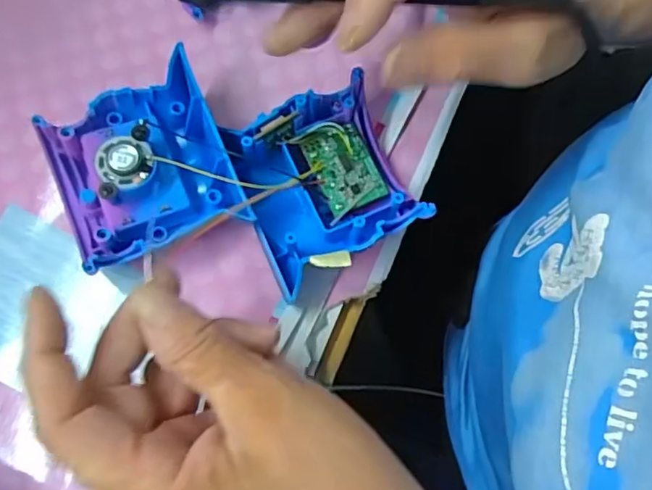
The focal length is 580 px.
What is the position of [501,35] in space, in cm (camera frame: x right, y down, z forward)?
(6.8, -8.1, 22.4)

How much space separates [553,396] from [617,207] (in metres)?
0.091

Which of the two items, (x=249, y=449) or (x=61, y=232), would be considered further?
(x=61, y=232)

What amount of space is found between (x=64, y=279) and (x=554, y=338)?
239 millimetres

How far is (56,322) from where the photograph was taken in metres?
0.194

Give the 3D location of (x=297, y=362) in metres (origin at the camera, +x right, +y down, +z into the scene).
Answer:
(-0.014, 0.058, 0.284)

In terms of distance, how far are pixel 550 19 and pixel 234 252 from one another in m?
0.177

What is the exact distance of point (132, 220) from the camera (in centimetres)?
27.2

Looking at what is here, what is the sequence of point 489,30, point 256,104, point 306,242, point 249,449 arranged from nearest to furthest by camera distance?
1. point 249,449
2. point 489,30
3. point 306,242
4. point 256,104

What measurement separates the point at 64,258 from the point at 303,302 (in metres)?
0.125

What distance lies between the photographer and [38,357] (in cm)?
18.5

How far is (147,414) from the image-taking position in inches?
8.15

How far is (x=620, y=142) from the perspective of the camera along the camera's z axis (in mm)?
284

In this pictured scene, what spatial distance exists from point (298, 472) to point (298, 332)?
0.110 meters

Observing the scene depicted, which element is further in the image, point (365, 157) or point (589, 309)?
point (365, 157)

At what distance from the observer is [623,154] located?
275 mm

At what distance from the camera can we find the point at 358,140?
0.294 metres

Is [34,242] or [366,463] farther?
[34,242]

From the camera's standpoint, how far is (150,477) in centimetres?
17.8

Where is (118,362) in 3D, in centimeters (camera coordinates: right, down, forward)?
(-7.6, 4.3, 21.2)

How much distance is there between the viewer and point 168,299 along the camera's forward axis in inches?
8.46

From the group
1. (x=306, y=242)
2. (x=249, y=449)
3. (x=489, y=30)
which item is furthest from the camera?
(x=306, y=242)

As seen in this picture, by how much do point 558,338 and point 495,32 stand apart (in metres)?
0.131
